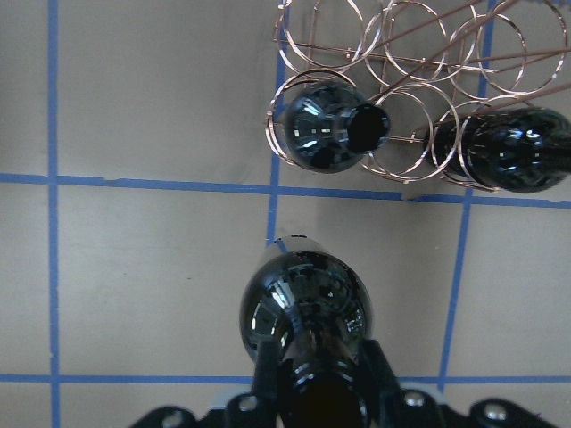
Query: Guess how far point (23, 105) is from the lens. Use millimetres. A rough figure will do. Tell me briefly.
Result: 440 mm.
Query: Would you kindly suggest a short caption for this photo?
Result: Dark bottles and a copper-coloured wire rack seen from a gripper's camera.
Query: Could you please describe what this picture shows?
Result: A gripper at the bottom edge is by a dark bottle on a pale surface with blue grid lines, while two more dark bottles sit in a copper-coloured wire rack.
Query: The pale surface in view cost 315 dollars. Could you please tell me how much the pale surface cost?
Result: The pale surface cost 315 dollars.
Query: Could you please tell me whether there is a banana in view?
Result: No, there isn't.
